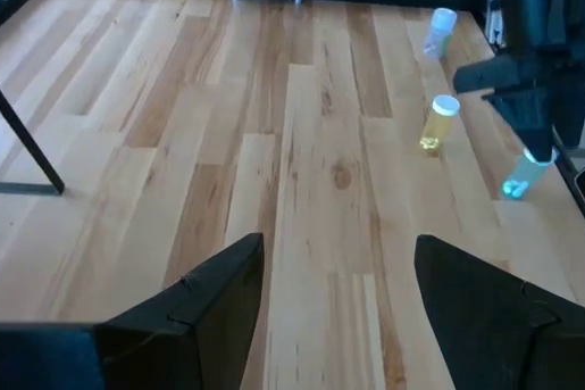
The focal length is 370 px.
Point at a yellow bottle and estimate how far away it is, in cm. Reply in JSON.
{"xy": [445, 105], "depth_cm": 37.9}
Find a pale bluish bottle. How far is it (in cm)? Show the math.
Location: (529, 169)
Opposite edges: (516, 161), (537, 180)
Size in the image = sqrt((537 - 516)^2 + (180 - 161)^2) = 28 px
True size: about 2.7 cm
Distance from the camera = focal length * true size / size in the image = 370 * 2.7 / 28 = 35.7 cm
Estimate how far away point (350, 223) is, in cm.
35.2
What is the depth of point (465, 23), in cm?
62.8
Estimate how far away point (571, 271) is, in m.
0.336
